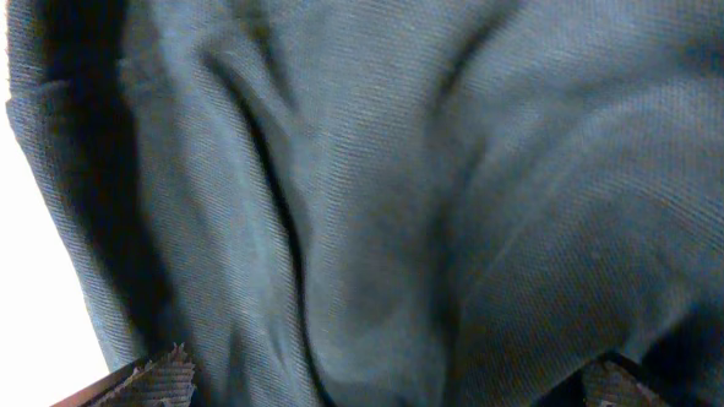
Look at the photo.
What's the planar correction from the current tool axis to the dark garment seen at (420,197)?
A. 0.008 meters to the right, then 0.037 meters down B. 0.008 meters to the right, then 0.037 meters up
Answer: B
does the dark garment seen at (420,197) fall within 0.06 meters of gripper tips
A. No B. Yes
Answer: B
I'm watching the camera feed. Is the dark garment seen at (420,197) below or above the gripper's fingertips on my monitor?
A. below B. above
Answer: B
